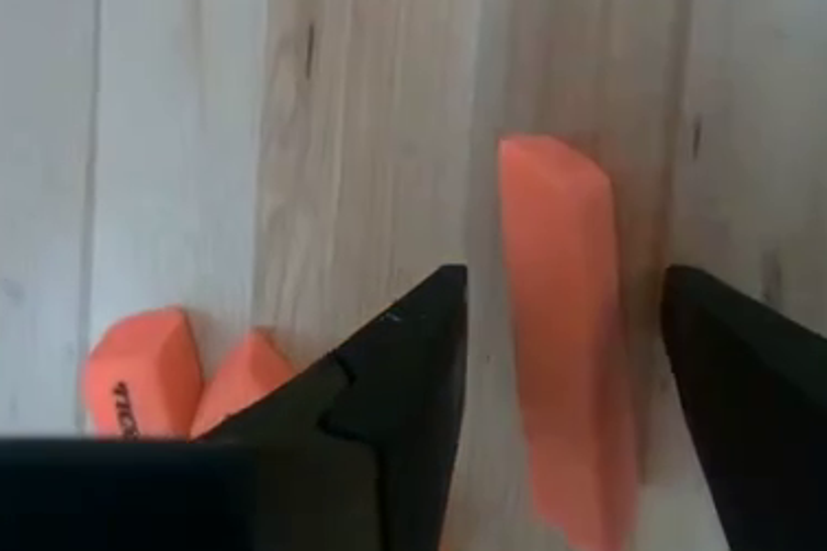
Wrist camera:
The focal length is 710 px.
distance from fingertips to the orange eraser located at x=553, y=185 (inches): 0.9
